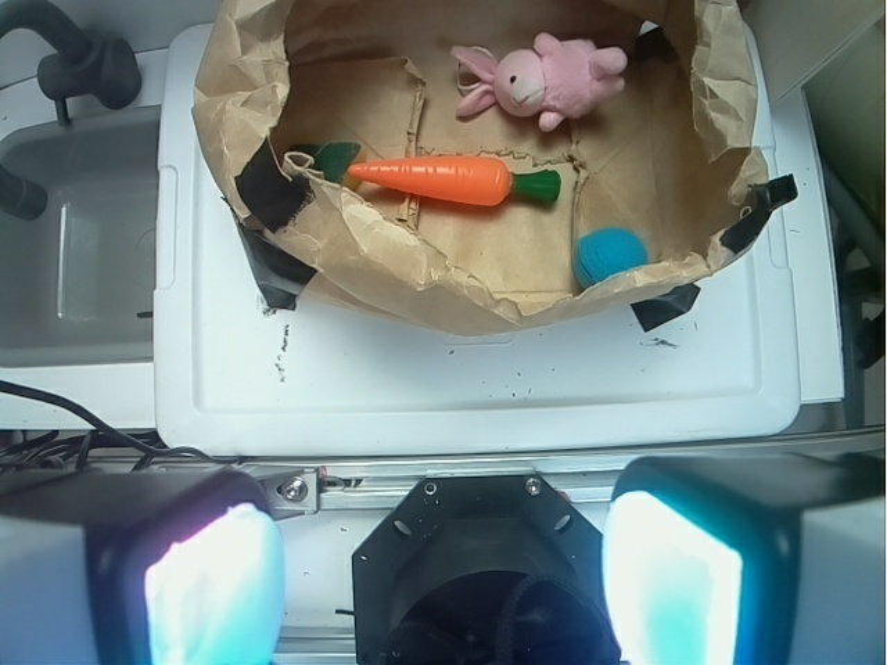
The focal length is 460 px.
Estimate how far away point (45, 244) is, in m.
0.316
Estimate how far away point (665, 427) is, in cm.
27.6
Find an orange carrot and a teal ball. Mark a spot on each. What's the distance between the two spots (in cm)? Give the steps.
Orange carrot: at (449, 180), depth ≈ 26.8 cm
Teal ball: at (610, 254), depth ≈ 24.7 cm
Offset across the image ≈ 9.9 cm
Depth offset = 26.8 − 24.7 = 2.1 cm
Straight-line distance = √(offset across the image² + depth offset²) = √(9.9² + 2.1²) = 10.1 cm
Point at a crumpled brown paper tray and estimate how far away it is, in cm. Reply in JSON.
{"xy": [416, 286], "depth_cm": 16.7}
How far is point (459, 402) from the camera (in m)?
0.282
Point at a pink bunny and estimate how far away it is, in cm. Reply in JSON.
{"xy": [545, 79], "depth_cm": 26.1}
